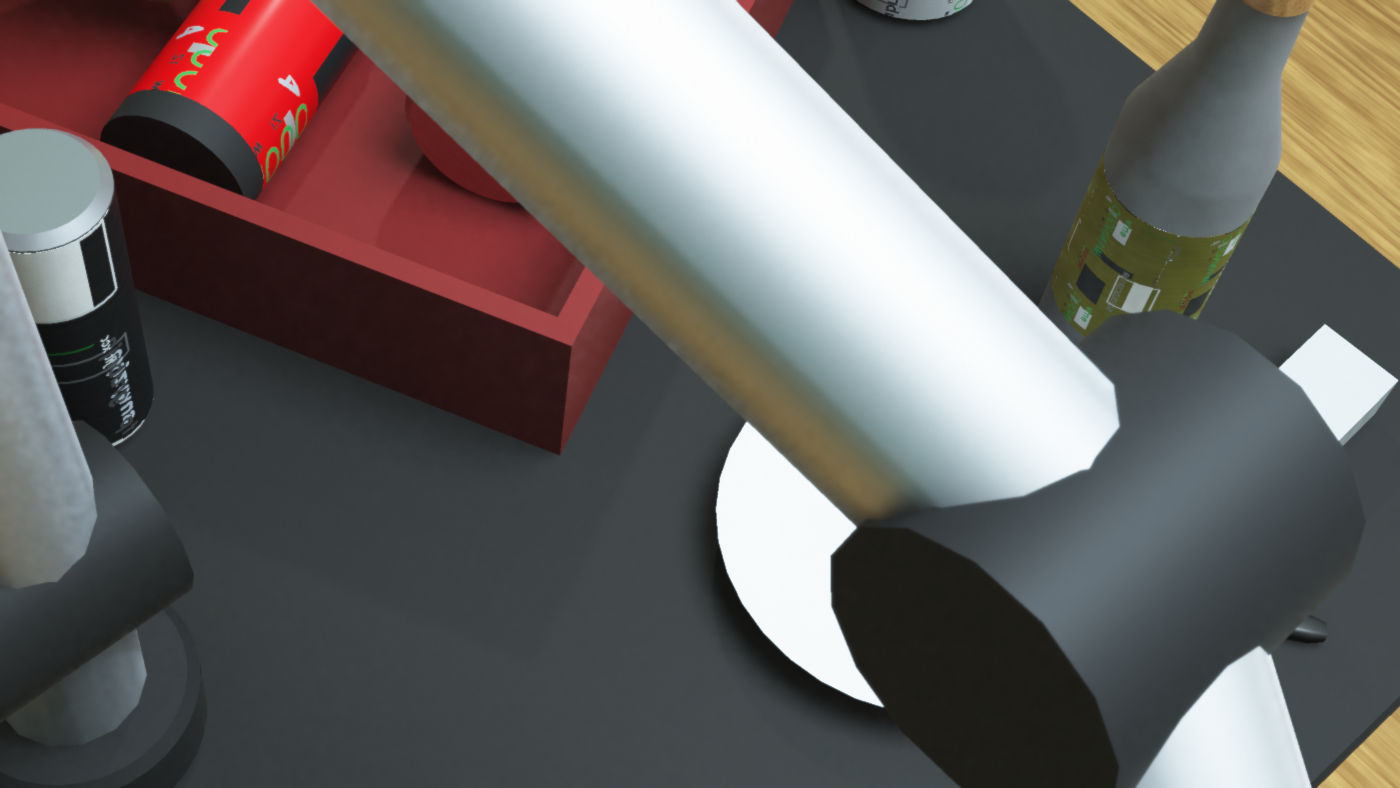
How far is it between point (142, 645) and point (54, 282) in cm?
12.7

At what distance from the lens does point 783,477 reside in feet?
2.60

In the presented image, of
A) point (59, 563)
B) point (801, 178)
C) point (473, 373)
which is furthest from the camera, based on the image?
point (473, 373)

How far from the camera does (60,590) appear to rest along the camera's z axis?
23.49 inches

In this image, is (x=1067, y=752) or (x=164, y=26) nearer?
(x=1067, y=752)

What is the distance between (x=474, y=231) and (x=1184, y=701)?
0.56 m

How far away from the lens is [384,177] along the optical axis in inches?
33.96

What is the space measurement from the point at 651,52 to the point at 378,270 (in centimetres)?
44.2

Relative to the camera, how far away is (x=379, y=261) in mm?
748

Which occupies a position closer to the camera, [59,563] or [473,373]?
[59,563]

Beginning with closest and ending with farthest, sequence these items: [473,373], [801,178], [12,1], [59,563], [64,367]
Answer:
[801,178], [59,563], [64,367], [473,373], [12,1]

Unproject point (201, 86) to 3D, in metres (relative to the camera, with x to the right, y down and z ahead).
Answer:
(-0.195, -0.120, 0.796)

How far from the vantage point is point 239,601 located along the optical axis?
0.75 meters

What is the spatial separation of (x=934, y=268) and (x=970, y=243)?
1.5 centimetres

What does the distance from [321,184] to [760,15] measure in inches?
7.88

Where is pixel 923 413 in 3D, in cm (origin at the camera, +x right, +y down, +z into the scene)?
(3.6, 0.3, 33.0)

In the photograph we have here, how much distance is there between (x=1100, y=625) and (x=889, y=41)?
654 mm

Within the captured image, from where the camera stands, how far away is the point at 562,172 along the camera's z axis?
1.063ft

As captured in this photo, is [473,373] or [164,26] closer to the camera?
[473,373]

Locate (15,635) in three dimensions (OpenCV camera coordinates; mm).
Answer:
(-198, 70, 590)

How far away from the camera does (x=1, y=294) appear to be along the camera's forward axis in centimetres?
52.6

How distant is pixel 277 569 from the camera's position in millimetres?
757

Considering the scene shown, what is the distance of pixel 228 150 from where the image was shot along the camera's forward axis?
79.2 centimetres
